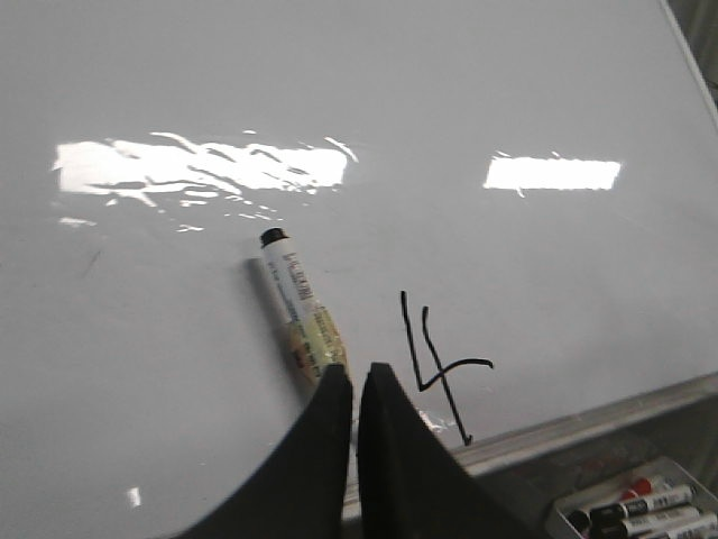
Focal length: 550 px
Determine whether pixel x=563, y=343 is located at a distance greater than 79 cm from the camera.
no

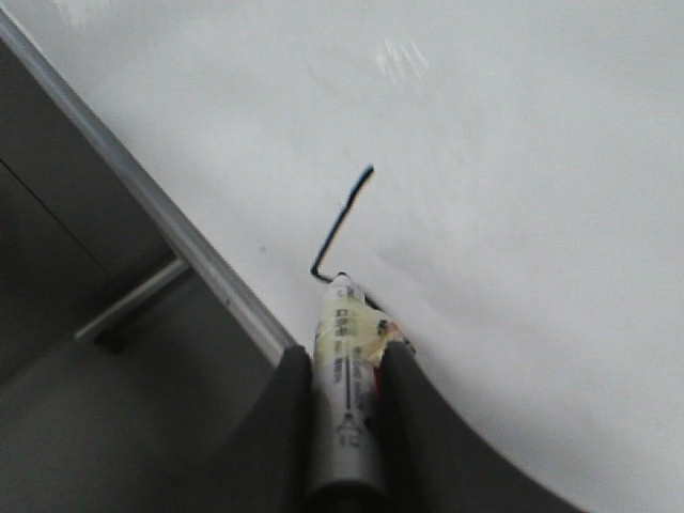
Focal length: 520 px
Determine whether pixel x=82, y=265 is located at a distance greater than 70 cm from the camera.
yes

